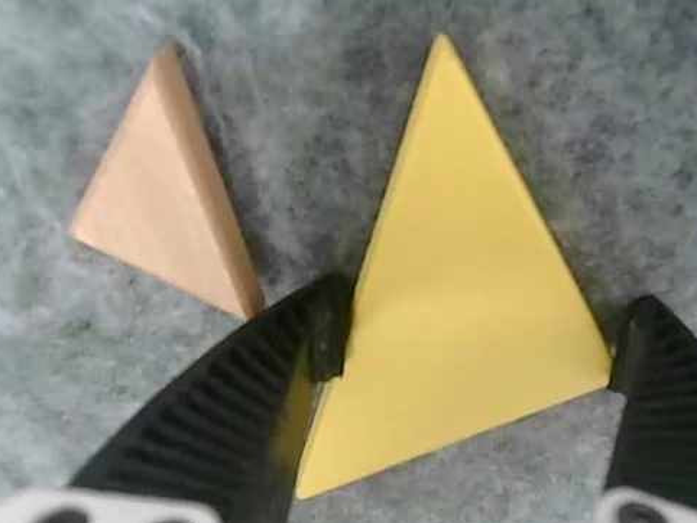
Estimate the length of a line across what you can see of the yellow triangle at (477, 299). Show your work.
Physical span ~ 4.3 cm
Edge pixels: (363, 264), (600, 338)
Span in the image = sqrt((600 - 363)**2 + (338 - 264)**2) = 248 px
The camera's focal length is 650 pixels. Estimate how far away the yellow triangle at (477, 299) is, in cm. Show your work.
Distance from the camera = focal length * physical span / span in the image = 650 * 4.3 / 248 = 11.3 cm
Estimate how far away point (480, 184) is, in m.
0.10
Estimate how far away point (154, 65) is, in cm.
9.3
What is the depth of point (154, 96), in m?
0.10
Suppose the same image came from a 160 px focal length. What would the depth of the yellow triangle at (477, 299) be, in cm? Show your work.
Distance from the camera = focal length * physical span / span in the image = 160 * 4.3 / 248 = 2.8 cm
